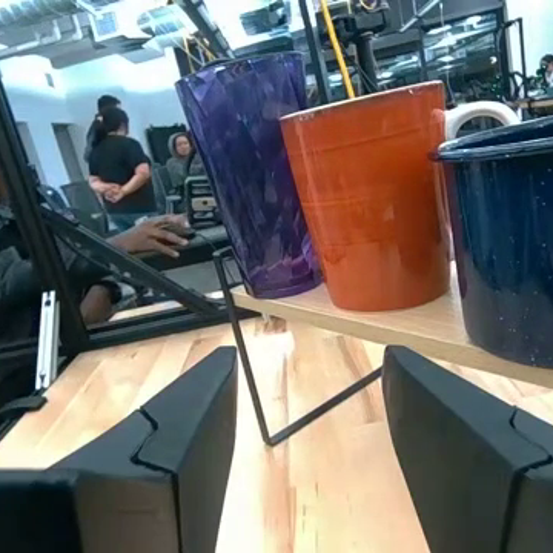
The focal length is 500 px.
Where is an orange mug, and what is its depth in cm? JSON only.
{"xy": [361, 140], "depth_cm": 26.0}
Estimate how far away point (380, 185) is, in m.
0.268
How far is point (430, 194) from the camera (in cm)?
27.7
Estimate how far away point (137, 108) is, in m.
4.396
